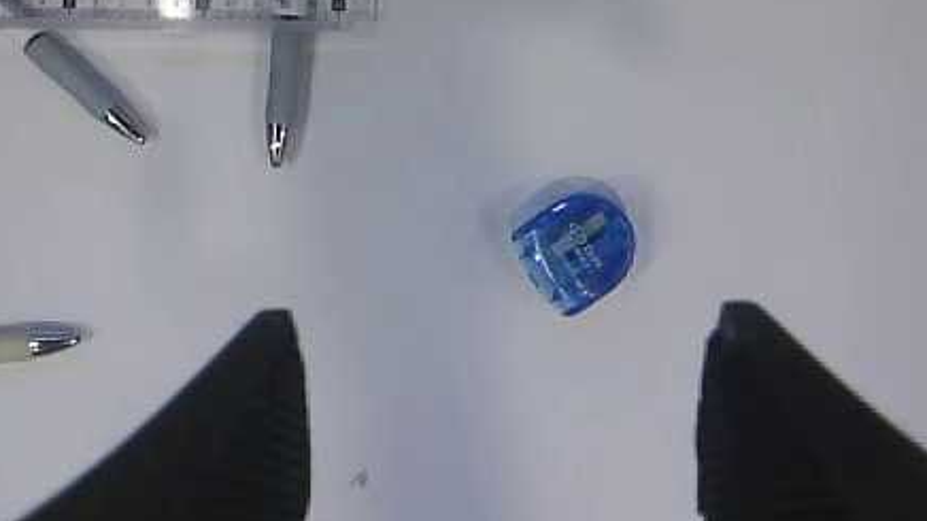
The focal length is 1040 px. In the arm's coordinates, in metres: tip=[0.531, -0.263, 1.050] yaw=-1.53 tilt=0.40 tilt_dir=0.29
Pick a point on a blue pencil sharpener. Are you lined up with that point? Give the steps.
Blue pencil sharpener: at (575, 247)
Where the gripper would land: (558, 155)
Error right in the image ≈ 0.006 m
Error up in the image ≈ -0.030 m
Image right, in the arm's axes = (cos(yaw), sin(yaw)) = (cos(-1.53), sin(-1.53)) = (0.041, -0.999)
Image up, in the arm's axes = (-sin(yaw), cos(yaw)) = (0.999, 0.041)
Move = error right × image right + error up × image up = 0.006 × (0.041, -0.999) + (-0.030) × (0.999, 0.041) = (-0.030, -0.007) m
New position = tip + move = (0.531, -0.263) + (-0.030, -0.007) = (0.501, -0.270) m
Length of the move = √((-0.030)² + (-0.007)²) = 0.031 m
Lined up (within 0.02 m)? 0.031 ≥ 0.02, so no
